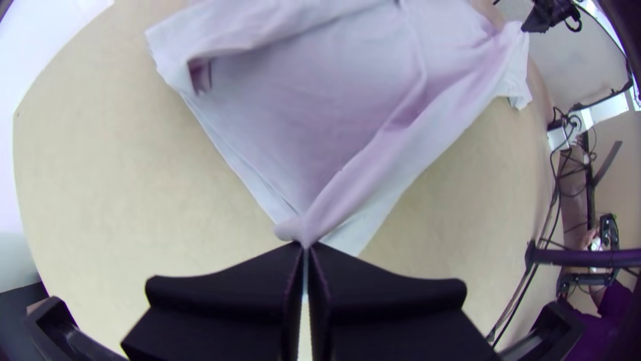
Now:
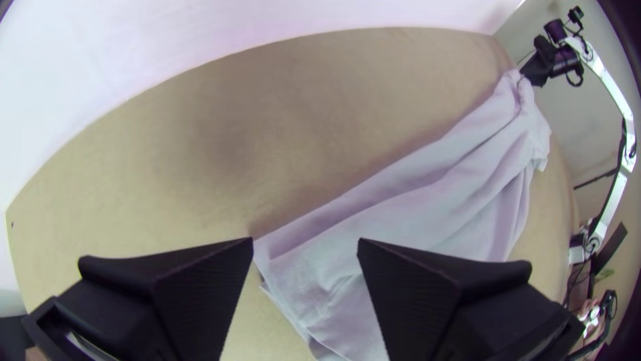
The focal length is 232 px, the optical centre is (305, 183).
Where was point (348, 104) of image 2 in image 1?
out of view
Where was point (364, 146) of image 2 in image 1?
out of view
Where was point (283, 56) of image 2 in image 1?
out of view
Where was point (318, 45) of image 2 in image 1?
out of view
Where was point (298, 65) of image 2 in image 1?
out of view
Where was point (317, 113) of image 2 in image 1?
out of view
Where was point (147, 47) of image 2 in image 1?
out of view
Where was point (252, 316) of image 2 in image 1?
[140, 74]
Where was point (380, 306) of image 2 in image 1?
on the gripper
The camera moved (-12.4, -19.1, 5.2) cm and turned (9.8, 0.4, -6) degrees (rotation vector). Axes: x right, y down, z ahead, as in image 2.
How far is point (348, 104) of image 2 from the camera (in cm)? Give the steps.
Same point in image 1: out of view, so can't triangulate
Depth ≈ 20.0 cm
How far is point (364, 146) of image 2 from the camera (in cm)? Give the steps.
Same point in image 1: out of view, so can't triangulate
Depth ≈ 19.1 cm
